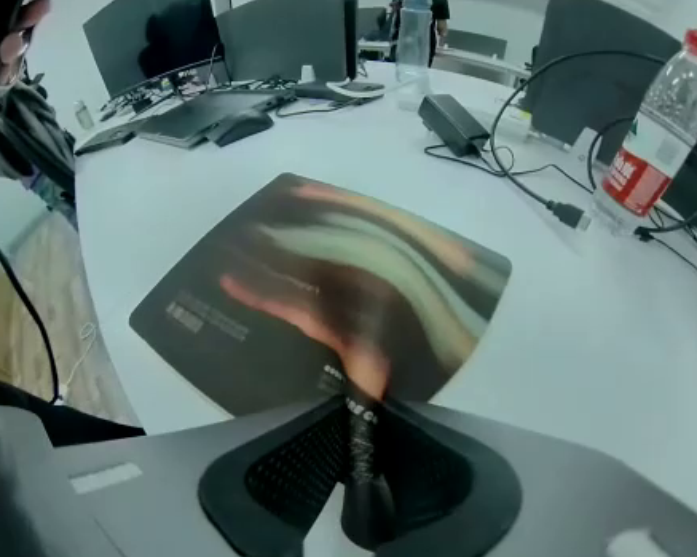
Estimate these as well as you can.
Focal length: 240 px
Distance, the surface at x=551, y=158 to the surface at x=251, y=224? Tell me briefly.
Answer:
Around 16.6 in.
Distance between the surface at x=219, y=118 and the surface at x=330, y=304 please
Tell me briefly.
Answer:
Straight line: 15.8 in.
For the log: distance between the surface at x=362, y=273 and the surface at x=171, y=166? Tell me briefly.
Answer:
Somewhere around 13.4 in.
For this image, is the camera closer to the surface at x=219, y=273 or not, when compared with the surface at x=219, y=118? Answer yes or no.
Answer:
yes
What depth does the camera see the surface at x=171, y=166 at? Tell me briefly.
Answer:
The surface at x=171, y=166 sits about 11.5 in away.
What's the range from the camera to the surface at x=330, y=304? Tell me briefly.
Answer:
The surface at x=330, y=304 sits about 5.8 in away.
